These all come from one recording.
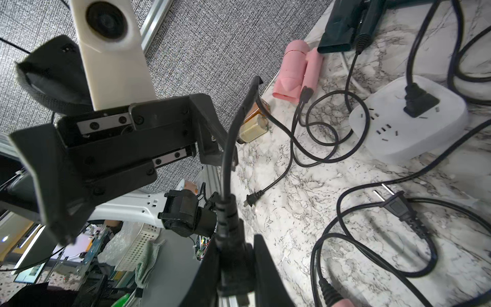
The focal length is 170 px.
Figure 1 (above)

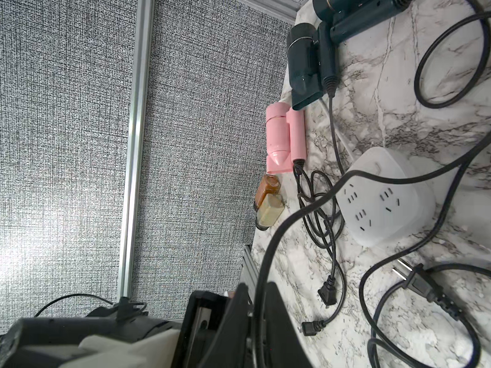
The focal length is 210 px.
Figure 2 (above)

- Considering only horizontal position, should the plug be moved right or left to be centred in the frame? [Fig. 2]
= left
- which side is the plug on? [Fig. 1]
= right
